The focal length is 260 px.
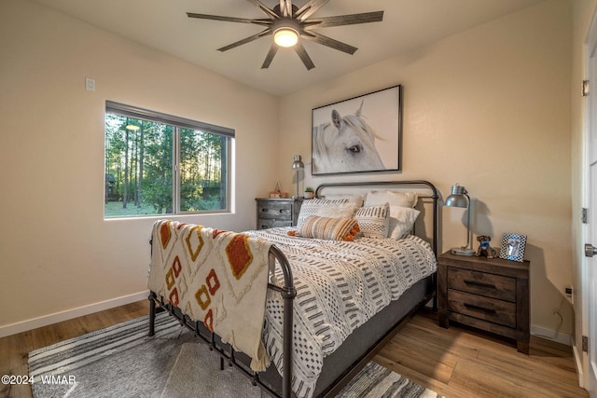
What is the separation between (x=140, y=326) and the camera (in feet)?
7.28

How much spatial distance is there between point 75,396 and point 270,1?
9.70 feet

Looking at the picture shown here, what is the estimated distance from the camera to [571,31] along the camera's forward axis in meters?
2.01

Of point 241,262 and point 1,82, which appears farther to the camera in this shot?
point 1,82

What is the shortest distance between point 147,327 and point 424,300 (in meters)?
2.41

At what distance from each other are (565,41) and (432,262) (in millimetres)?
2027

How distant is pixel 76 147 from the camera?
2.39 metres

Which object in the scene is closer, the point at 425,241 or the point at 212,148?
the point at 425,241

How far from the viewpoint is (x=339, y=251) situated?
74.2 inches

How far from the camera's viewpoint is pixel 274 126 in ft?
13.8

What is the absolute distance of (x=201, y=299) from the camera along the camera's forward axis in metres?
1.46

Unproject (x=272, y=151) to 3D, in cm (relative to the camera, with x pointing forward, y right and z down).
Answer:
(417, -41, -76)

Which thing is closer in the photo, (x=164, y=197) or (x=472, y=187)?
(x=472, y=187)

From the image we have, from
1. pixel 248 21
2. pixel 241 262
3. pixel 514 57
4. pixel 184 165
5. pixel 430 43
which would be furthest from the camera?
pixel 184 165

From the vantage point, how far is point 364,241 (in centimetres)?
224

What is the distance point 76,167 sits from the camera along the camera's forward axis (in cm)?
240

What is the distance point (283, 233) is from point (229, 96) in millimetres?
2093

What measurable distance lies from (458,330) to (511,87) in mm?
2134

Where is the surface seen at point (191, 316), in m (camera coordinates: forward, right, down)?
(1.53, -0.63, 0.69)

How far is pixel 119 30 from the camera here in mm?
2531

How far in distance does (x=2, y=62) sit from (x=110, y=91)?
0.70 metres

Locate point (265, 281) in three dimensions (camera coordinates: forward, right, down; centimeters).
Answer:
(111, -14, 35)

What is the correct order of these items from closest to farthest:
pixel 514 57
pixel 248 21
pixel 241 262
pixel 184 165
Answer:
pixel 241 262
pixel 248 21
pixel 514 57
pixel 184 165
